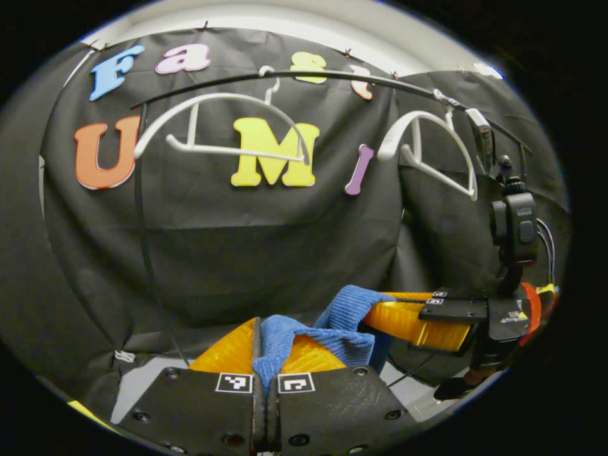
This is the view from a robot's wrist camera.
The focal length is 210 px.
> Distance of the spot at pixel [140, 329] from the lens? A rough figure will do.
I'd estimate 53 centimeters.
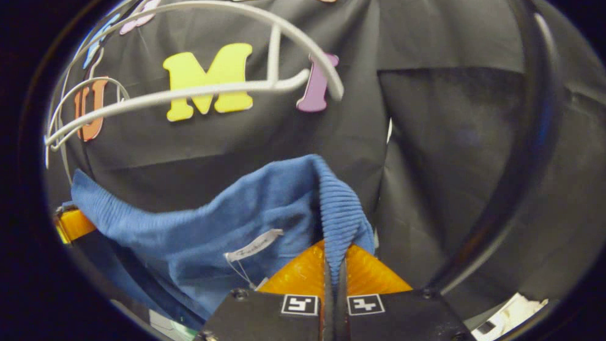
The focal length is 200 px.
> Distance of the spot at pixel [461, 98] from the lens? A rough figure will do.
I'd estimate 34 centimeters.
